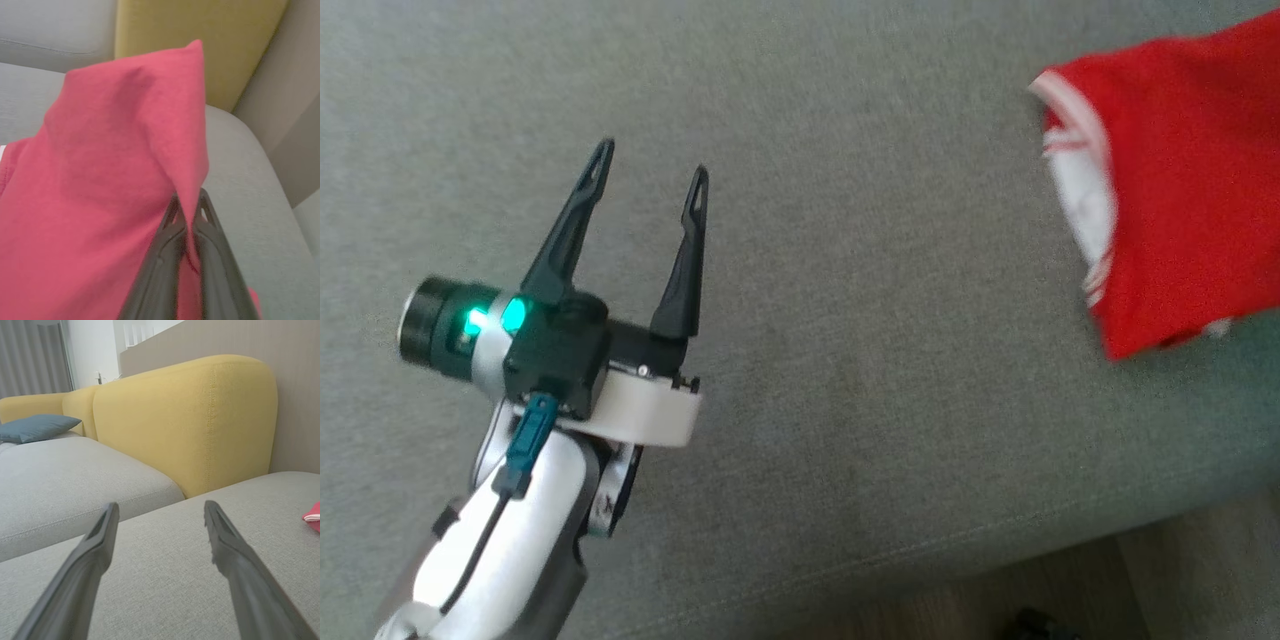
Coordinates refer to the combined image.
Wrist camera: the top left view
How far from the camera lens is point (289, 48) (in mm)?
407

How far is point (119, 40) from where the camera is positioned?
0.470m

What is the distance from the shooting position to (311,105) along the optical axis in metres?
0.356

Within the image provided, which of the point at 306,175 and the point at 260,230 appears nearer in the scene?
the point at 260,230

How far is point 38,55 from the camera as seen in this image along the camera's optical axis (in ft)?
1.659

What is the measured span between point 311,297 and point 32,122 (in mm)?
380

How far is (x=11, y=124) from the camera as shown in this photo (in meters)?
0.274

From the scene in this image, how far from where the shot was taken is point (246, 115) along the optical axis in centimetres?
52.7

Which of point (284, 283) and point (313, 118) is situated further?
point (313, 118)

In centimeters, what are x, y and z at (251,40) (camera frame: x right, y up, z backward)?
(18.4, 24.2, -43.9)

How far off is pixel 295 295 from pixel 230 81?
0.444 metres

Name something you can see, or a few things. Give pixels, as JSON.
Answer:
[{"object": "folded red garment", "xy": [102, 177]}]

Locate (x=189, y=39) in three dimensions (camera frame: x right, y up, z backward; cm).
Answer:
(5.7, 23.0, -43.1)

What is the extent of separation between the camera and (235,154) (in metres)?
0.361

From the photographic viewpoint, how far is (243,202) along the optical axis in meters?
0.288

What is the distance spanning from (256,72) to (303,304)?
0.470 metres

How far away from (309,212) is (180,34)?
0.549m
